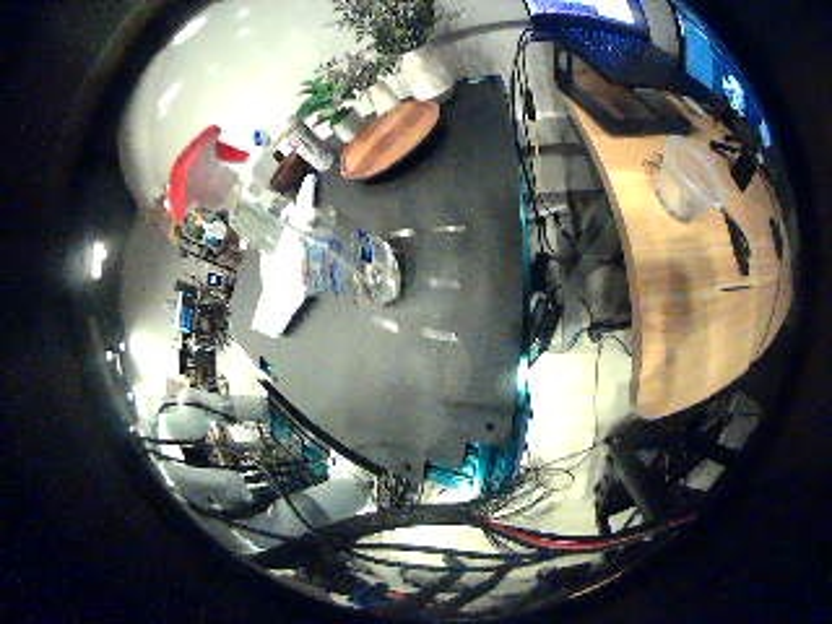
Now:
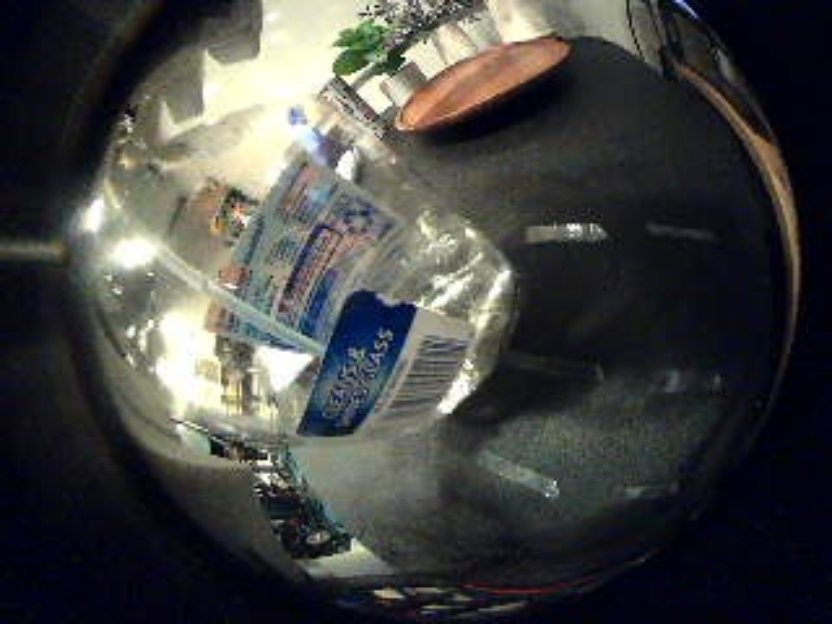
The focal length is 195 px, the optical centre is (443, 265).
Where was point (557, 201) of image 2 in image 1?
[405, 220]
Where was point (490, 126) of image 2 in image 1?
[391, 174]
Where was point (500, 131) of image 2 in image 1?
[394, 179]
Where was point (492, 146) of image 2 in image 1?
[389, 189]
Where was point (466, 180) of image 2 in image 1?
[375, 209]
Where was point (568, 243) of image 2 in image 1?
[405, 237]
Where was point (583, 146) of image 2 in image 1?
[424, 190]
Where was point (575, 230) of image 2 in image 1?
[408, 231]
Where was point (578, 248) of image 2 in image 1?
[408, 238]
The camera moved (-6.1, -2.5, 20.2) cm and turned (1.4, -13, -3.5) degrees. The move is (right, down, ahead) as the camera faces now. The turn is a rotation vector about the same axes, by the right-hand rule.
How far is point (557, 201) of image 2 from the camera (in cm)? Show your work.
Match in image 1: (405, 220)
Lens distortion: too large to triangulate
Depth ≈ 11.4 cm
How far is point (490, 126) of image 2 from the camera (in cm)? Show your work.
Match in image 1: (391, 174)
Lens distortion: too large to triangulate
Depth ≈ 18.6 cm
